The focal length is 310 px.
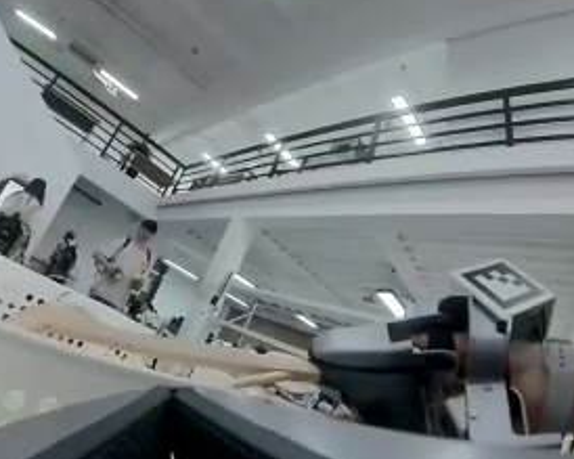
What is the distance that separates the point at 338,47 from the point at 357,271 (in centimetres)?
349.9

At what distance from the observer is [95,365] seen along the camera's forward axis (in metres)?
0.109

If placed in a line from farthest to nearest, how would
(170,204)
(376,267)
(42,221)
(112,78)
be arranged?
(112,78)
(170,204)
(376,267)
(42,221)

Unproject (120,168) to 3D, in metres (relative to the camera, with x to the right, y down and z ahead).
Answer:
(-2.912, -1.147, 5.086)

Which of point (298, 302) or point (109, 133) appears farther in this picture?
point (109, 133)

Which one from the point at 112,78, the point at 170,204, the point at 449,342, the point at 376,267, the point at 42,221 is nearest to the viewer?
the point at 449,342

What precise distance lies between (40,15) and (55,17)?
1.496ft

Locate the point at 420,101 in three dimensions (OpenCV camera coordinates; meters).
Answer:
(2.299, -2.071, 5.357)

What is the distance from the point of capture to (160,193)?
5.429 meters

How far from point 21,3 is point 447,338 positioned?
9.310 metres

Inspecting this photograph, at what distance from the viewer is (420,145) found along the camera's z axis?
4.011 meters

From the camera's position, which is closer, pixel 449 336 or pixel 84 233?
pixel 449 336

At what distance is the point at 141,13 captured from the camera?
512.1cm

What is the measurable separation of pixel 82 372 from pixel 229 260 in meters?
3.573

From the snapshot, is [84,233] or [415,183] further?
[84,233]

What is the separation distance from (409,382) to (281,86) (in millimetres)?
6226

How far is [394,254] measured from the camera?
3.466m

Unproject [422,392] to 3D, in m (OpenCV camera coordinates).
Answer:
(0.110, 0.120, 0.237)

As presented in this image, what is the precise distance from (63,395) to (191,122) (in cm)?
783.3

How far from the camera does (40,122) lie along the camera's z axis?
274.4 centimetres

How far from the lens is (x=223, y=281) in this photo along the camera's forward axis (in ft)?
11.499

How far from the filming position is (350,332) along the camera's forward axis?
255mm

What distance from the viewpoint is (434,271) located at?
387.8cm
